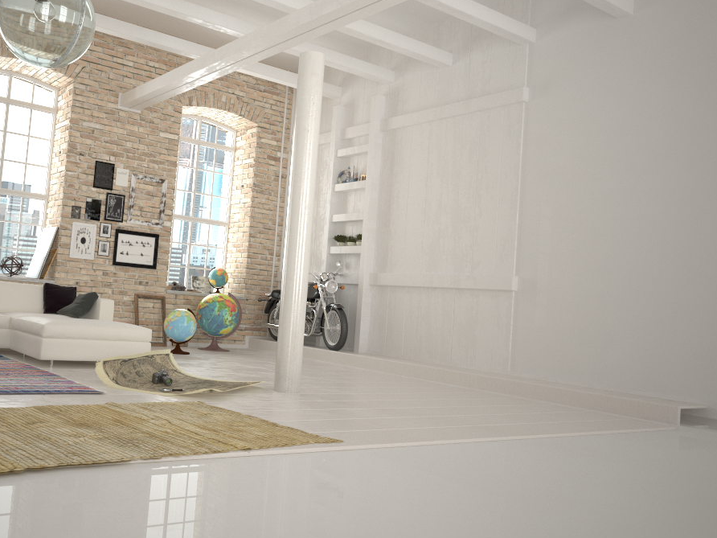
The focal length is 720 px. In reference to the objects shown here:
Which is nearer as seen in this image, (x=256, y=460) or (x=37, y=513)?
(x=37, y=513)

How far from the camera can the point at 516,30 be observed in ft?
28.3

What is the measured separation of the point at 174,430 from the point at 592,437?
129 inches

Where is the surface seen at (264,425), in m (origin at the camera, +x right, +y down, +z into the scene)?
(-0.60, 1.00, 4.58)

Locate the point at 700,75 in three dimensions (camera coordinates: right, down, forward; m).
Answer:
(3.24, -1.87, 7.47)

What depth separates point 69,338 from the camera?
6561 millimetres

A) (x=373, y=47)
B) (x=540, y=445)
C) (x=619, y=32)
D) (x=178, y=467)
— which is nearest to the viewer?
(x=178, y=467)

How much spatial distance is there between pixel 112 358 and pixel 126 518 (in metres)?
3.55

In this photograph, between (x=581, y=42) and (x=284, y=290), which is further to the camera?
(x=581, y=42)

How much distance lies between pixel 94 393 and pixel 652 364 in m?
5.35

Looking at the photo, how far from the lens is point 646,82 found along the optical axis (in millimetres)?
7843

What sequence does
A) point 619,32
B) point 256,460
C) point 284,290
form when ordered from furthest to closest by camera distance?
point 619,32 > point 284,290 > point 256,460

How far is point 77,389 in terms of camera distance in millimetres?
5241

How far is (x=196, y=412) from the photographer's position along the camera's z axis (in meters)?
4.79

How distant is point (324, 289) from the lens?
35.0 feet

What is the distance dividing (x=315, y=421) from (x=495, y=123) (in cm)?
544

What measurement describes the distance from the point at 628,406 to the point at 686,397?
1.93ft

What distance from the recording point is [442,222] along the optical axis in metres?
9.63

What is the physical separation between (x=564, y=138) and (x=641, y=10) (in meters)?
1.47

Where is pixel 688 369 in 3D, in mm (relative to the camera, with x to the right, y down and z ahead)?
(3044, 936, 7305)

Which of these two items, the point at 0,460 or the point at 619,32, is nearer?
the point at 0,460

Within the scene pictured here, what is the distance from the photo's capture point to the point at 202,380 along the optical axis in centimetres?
661

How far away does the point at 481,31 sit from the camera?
945 centimetres
